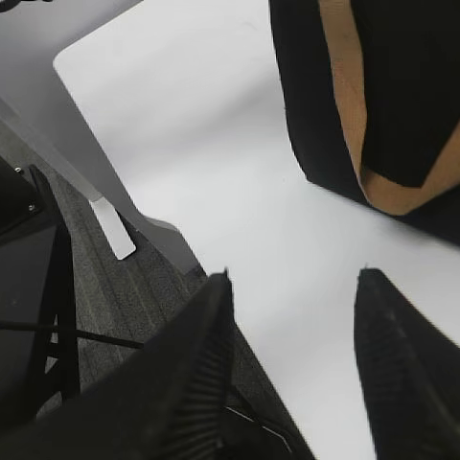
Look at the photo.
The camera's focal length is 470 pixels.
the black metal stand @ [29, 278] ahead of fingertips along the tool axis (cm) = 27.9
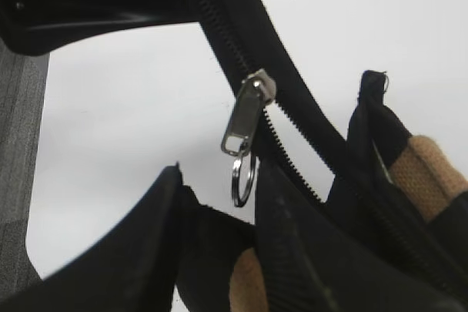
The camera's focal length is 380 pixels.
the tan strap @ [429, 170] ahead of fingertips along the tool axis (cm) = 1.6
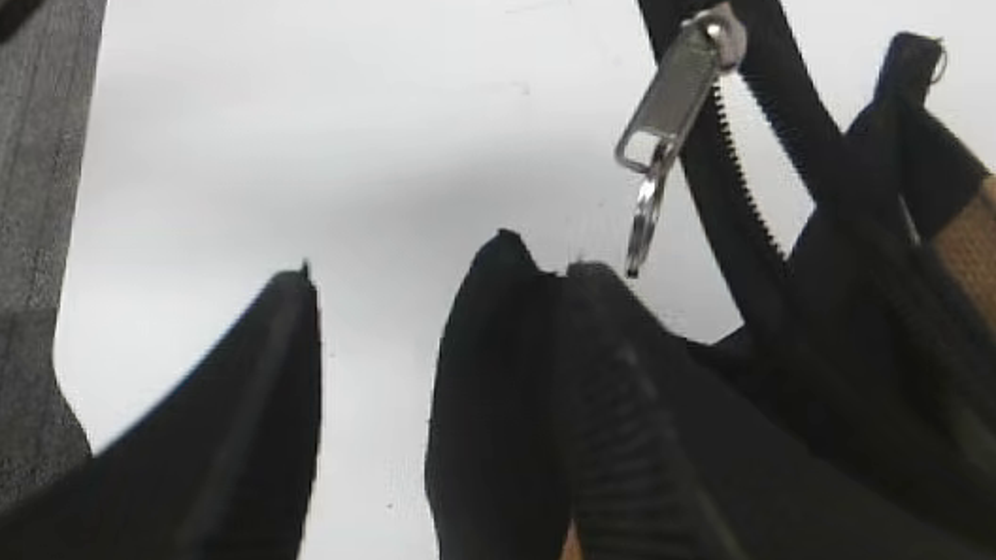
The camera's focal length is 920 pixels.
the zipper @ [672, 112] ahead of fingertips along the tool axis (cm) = 3.3
